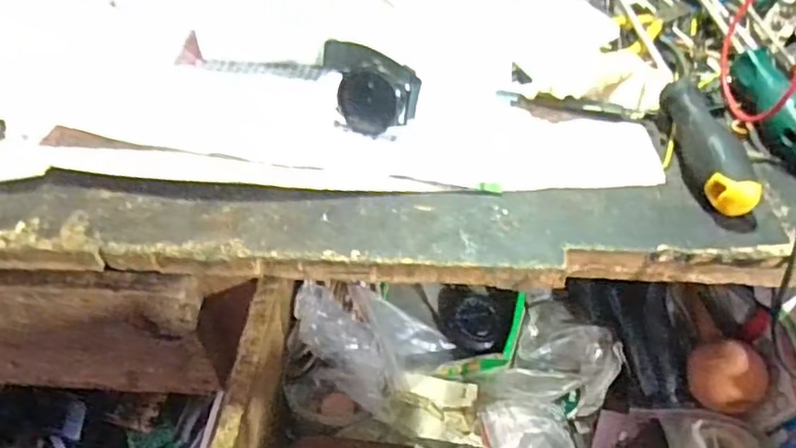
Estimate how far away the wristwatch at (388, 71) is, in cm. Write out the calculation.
Edges: (326, 41), (415, 116)
Actual span ≈ 7.6 cm
Apparent span = √((415 - 326)² + (116 - 41)²) = 116 px
Focal length ≈ 630 px
Depth = focal length · actual span / apparent span = 630 · 7.6 / 116 = 41.3 cm
